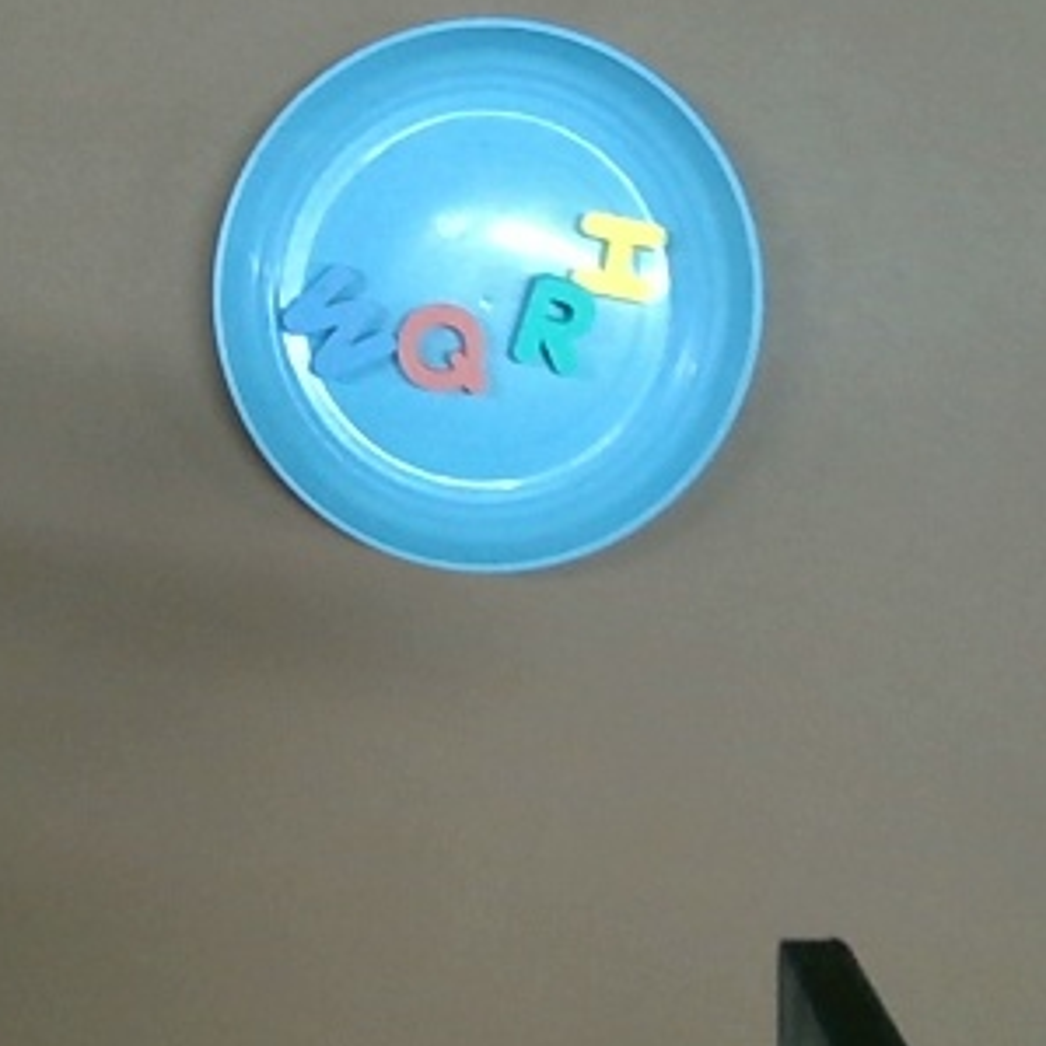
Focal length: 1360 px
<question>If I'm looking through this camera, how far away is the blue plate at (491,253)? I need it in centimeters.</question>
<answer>50.5</answer>
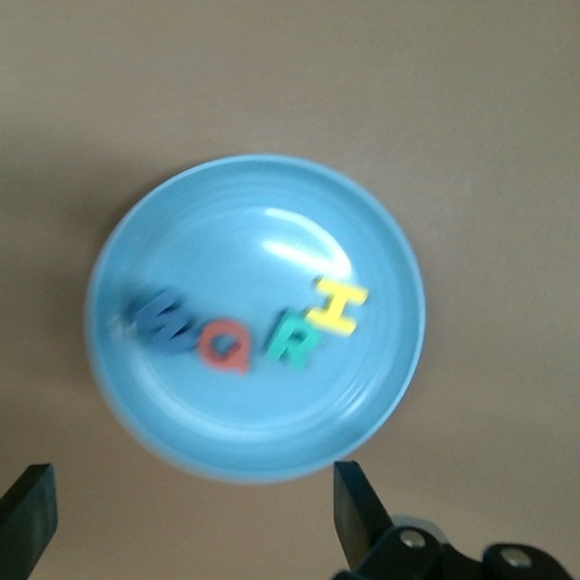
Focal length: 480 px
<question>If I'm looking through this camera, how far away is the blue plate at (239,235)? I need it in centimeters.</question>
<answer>29.0</answer>
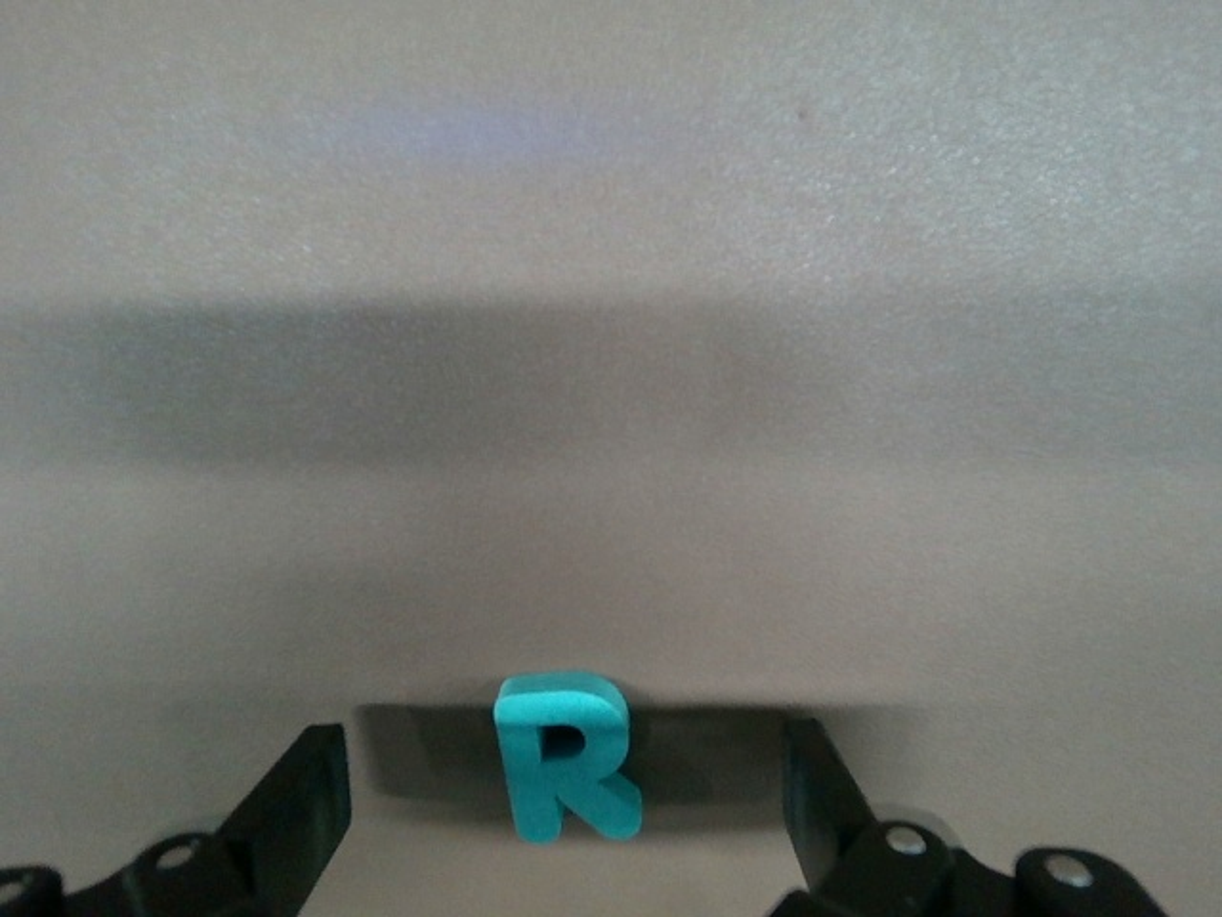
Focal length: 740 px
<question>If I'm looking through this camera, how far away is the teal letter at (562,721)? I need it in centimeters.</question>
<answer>13.9</answer>
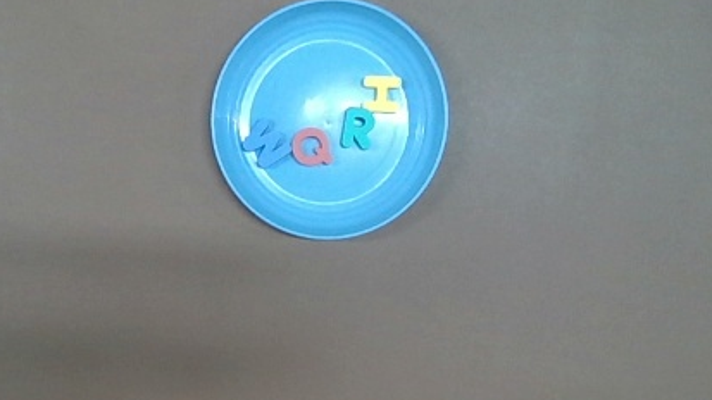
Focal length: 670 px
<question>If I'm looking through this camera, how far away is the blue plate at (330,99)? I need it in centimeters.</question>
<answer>57.5</answer>
